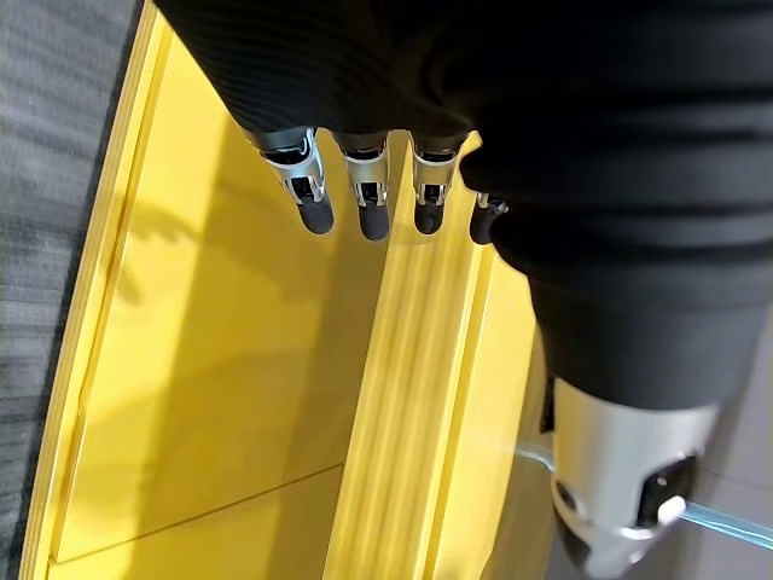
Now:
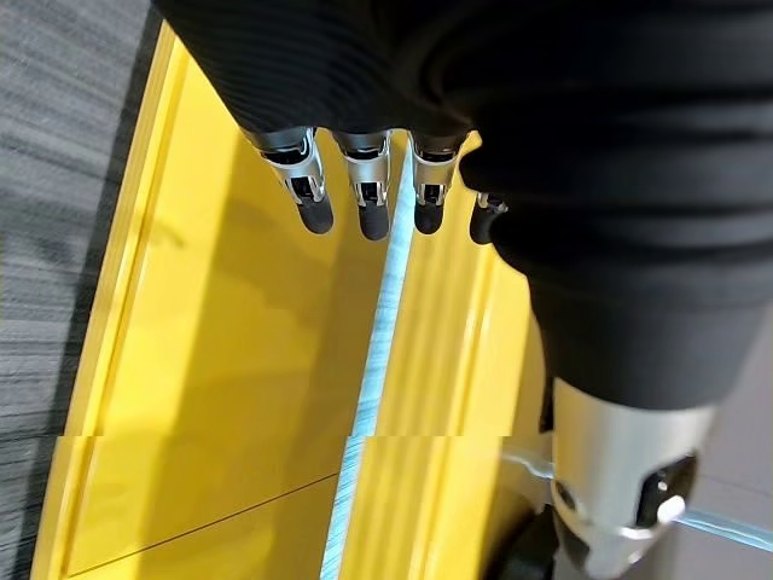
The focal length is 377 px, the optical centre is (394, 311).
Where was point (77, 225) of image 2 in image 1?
[65, 205]
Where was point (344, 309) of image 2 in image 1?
[344, 295]
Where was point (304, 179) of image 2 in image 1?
on the gripper
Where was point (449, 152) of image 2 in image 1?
on the gripper
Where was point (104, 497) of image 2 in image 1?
[92, 484]
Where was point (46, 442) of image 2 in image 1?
[39, 426]
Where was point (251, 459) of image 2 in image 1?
[249, 447]
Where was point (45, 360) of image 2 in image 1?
[34, 344]
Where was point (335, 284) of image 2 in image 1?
[334, 269]
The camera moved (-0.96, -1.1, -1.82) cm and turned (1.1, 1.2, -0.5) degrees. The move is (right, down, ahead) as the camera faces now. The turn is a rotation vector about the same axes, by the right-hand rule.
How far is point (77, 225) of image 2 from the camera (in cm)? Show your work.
Match in image 1: (65, 205)
Lens distortion: small
Without the rotation = (65, 205) rotated by (-1.1, -1.2, 0.5) degrees = (54, 208)
Disparity in x = 54 − 77 = -23 px
Pixels from centre = 54 − 394 = -340 px
Depth = (focal length × move right − pixels from centre × move ahead) / disparity = (377 × (-0.96) − (-340) × (-1.82)) / (-23) = (-361.92 − 618.8) / (-23) = -980.72 / (-23) = 42.6 cm
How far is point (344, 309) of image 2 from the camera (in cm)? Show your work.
Match in image 1: (344, 295)
Lens distortion: small
Without the rotation = (344, 295) rotated by (-1.1, -1.2, 0.5) degrees = (336, 302)
Disparity in x = 336 − 344 = -8 px, too small to triangulate
Depth ≈ 58.0 cm
